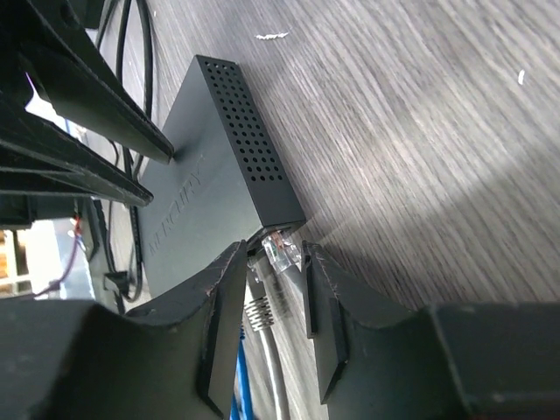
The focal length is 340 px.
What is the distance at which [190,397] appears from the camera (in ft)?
0.229

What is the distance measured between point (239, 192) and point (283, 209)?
21 mm

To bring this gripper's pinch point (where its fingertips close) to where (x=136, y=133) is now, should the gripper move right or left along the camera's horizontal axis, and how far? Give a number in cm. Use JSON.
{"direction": "left", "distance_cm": 7.5}

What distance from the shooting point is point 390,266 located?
12.3cm

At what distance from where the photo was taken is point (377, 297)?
0.086 m

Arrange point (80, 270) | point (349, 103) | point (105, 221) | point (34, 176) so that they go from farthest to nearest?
1. point (80, 270)
2. point (105, 221)
3. point (34, 176)
4. point (349, 103)

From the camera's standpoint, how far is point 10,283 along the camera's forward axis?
2.855m

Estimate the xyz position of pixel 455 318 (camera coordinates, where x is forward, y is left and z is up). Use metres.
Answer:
(0.034, -0.017, -0.011)

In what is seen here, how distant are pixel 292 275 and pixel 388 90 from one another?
8.2 cm

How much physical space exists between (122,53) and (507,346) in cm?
38.0

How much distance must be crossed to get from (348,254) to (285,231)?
0.034 m

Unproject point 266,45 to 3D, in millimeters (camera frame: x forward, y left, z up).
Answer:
(166, 7, 80)

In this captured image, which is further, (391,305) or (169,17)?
(169,17)

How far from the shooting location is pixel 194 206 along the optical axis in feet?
0.613

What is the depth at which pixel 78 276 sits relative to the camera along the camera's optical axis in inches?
25.44

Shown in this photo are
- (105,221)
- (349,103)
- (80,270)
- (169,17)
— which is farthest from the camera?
(80,270)

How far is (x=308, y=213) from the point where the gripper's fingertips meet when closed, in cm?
2.2

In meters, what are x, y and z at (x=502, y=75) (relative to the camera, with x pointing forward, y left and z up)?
(0.091, -0.060, 0.036)

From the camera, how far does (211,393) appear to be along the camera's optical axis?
7.9 cm

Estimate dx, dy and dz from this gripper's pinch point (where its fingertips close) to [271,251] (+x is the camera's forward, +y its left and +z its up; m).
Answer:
(0.001, 0.001, 0.000)

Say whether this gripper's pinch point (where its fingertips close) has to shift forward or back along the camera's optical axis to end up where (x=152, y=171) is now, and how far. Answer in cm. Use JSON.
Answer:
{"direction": "forward", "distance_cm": 8.5}

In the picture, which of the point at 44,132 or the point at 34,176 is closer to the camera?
the point at 44,132

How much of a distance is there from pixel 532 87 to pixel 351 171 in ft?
0.203

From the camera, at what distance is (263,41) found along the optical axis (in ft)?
0.551

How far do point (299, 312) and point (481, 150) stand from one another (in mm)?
106

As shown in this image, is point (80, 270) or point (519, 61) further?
point (80, 270)

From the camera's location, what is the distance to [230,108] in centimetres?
16.5
